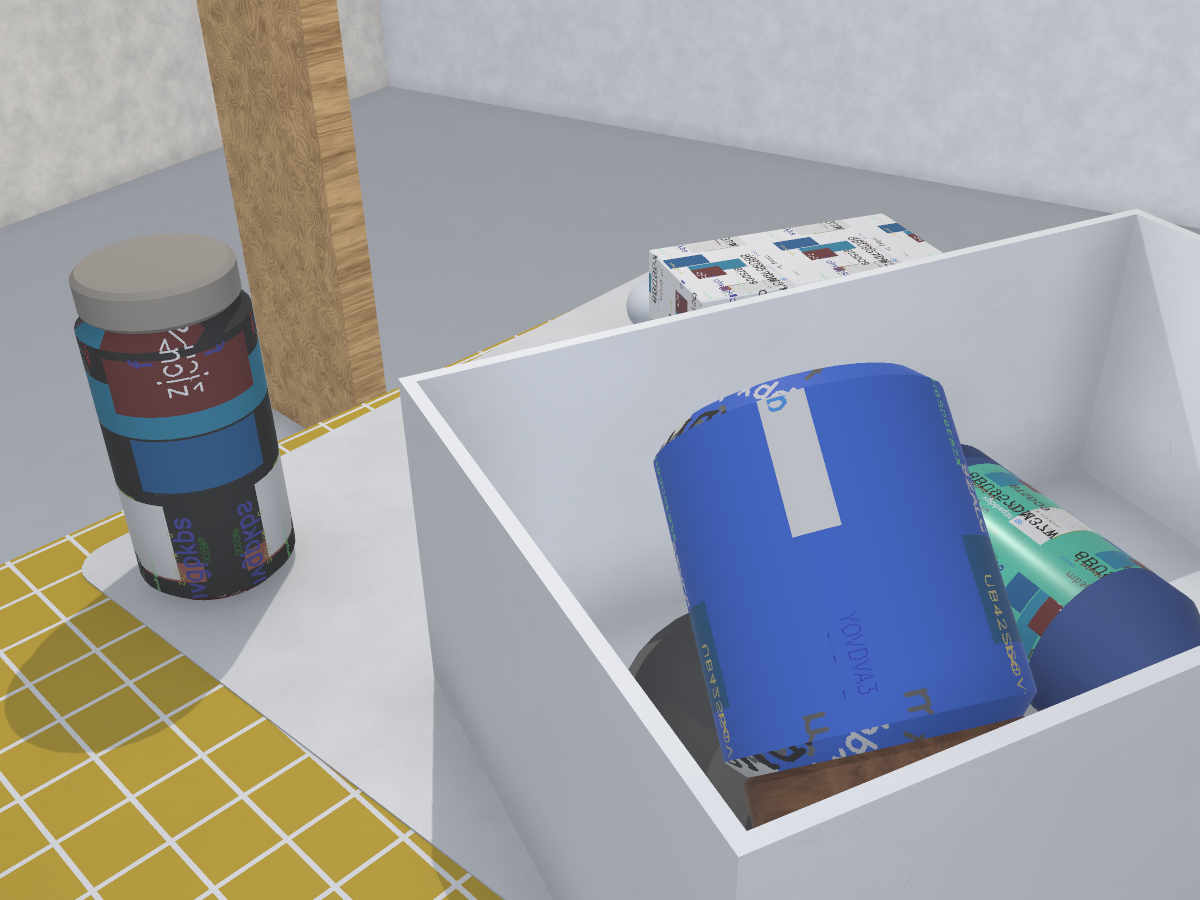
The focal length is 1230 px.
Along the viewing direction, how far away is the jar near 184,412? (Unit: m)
roughly 0.42 m
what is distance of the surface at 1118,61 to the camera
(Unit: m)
roughly 2.91 m
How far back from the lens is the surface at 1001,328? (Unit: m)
roughly 0.47 m
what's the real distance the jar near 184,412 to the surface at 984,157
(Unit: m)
roughly 3.08 m
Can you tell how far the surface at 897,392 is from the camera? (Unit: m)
roughly 0.32 m
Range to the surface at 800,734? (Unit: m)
roughly 0.30 m
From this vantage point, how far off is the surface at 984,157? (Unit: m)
roughly 3.19 m
